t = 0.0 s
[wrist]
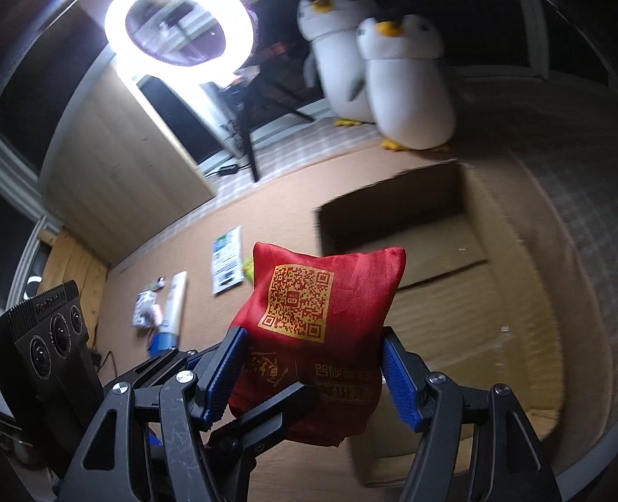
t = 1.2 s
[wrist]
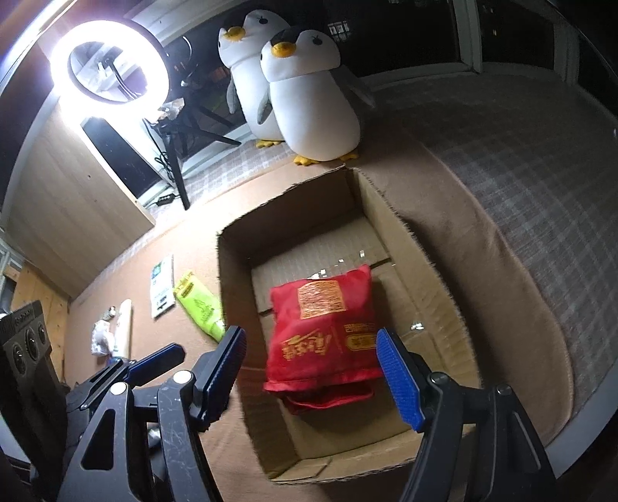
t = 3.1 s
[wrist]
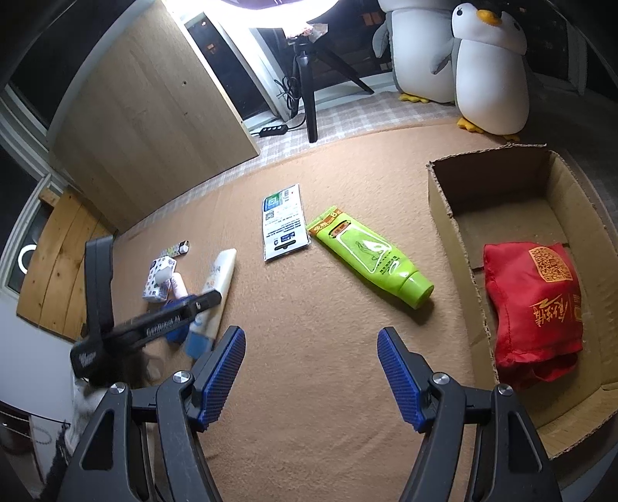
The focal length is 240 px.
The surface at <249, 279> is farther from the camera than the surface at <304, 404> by 0.089m.
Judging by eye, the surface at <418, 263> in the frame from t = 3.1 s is 0.214m from the camera.
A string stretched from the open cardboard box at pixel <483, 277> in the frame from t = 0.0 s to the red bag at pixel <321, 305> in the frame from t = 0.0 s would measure 0.188m.
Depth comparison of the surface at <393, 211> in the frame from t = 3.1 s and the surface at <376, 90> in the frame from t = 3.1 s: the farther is the surface at <376, 90> in the frame from t = 3.1 s.
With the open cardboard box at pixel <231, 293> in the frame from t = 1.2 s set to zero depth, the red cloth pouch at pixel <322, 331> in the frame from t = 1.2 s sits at -0.051m.
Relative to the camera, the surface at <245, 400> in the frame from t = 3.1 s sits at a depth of 0.220m.
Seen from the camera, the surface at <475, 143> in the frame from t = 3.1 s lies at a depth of 0.241m.
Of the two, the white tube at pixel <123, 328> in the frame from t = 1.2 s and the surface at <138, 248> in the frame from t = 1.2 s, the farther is the surface at <138, 248> in the frame from t = 1.2 s.
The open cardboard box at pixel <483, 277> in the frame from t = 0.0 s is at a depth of 0.193m.
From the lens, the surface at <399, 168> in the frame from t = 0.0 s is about 0.300m away.
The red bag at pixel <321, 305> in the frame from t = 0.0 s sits 0.109m from the camera.
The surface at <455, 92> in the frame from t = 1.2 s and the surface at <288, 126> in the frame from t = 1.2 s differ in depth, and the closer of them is the surface at <288, 126> in the frame from t = 1.2 s.
